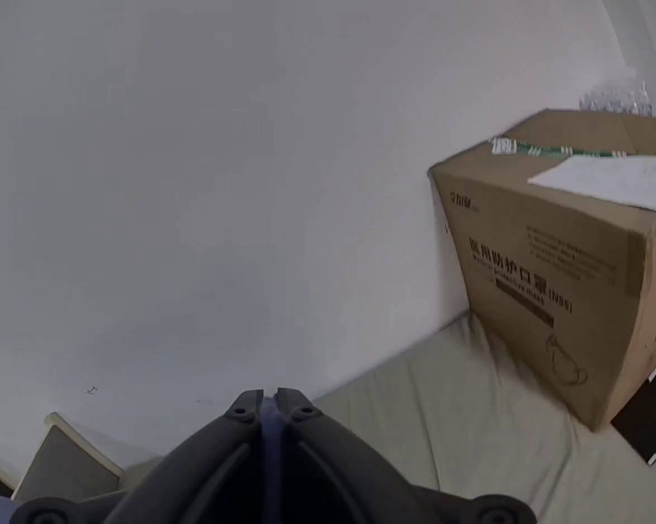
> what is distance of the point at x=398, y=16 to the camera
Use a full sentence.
The camera is separated from the point at x=398, y=16 by 64.3 cm.
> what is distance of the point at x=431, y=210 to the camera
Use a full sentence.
The camera is separated from the point at x=431, y=210 by 85.6 cm.
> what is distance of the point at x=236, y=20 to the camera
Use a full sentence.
The camera is separated from the point at x=236, y=20 by 56.8 cm.
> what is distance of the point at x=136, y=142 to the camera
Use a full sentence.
The camera is separated from the point at x=136, y=142 by 61.0 cm.
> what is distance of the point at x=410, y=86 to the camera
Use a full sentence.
The camera is separated from the point at x=410, y=86 by 71.8 cm.
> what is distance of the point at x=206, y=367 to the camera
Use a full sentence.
The camera is separated from the point at x=206, y=367 by 86.3 cm.
